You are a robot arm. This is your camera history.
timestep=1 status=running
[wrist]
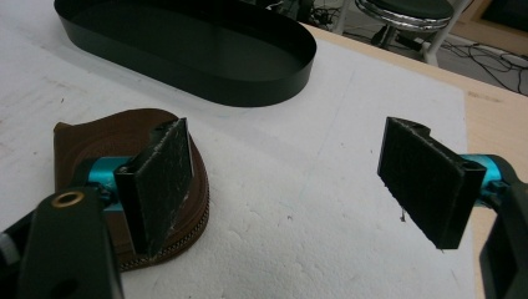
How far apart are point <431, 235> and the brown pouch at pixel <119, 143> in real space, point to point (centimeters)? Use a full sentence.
The straight-line distance between point <431, 235> and the brown pouch at pixel <119, 143> is 17.3 cm.
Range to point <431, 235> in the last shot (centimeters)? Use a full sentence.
The depth of point <431, 235> in the last shot is 8.1 cm.
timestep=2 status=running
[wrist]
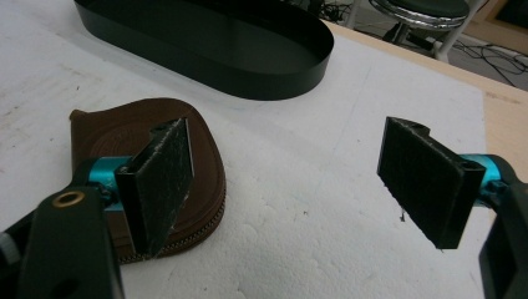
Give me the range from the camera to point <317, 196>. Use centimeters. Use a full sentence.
The z-distance from the camera to point <317, 196> is 19.0 cm.
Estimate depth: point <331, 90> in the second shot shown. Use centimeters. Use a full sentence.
Measured from the camera, point <331, 90> in the second shot shown is 27.3 cm away.
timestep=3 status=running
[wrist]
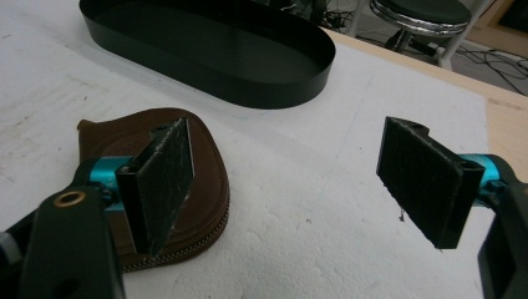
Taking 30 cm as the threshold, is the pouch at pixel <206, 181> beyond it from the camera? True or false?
False
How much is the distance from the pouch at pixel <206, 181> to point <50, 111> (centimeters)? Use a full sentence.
The pouch at pixel <206, 181> and point <50, 111> sit about 16.3 cm from each other.
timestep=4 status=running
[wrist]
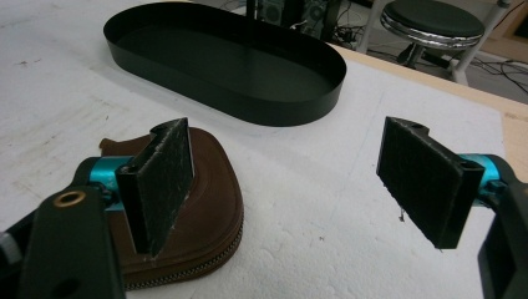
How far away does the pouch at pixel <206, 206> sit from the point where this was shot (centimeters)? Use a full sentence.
In this image, the depth of the pouch at pixel <206, 206> is roughly 16.1 cm.
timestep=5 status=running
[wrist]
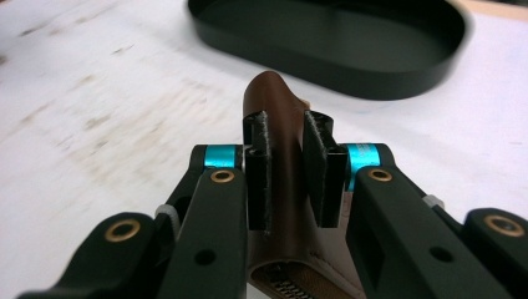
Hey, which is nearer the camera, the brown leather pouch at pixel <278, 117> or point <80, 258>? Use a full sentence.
In the comparison between the brown leather pouch at pixel <278, 117> and point <80, 258>, the closer to the camera is point <80, 258>.
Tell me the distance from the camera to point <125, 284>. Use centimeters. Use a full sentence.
Point <125, 284> has a depth from the camera of 4.7 cm.
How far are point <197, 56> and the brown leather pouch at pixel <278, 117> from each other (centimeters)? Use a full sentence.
As the crow flies, point <197, 56> to the brown leather pouch at pixel <278, 117> is 19.6 cm.
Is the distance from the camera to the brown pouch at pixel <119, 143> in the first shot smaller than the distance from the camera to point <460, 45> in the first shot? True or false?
True
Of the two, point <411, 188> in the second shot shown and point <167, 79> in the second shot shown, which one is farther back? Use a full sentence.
Measured from the camera, the farther of point <411, 188> in the second shot shown and point <167, 79> in the second shot shown is point <167, 79> in the second shot shown.
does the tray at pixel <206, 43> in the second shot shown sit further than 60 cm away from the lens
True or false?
False
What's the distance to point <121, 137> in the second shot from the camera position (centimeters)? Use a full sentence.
From the lens, point <121, 137> in the second shot is about 16.8 cm away.
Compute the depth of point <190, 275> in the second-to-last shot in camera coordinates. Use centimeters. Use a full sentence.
Point <190, 275> in the second-to-last shot lies at roughly 15.1 cm from the camera.
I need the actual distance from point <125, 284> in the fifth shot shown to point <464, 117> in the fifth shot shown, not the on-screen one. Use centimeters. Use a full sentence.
As the crow flies, point <125, 284> in the fifth shot shown to point <464, 117> in the fifth shot shown is 24.7 cm.
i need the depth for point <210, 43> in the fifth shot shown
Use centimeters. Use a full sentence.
The camera sees point <210, 43> in the fifth shot shown at a depth of 29.0 cm.
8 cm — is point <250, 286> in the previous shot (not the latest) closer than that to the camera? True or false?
False
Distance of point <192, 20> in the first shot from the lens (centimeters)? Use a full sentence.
The depth of point <192, 20> in the first shot is 35.3 cm.
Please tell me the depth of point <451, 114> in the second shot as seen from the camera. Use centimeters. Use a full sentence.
The scene depth at point <451, 114> in the second shot is 27.2 cm.
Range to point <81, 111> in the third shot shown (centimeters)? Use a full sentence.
Seen from the camera, point <81, 111> in the third shot shown lies at a depth of 22.6 cm.
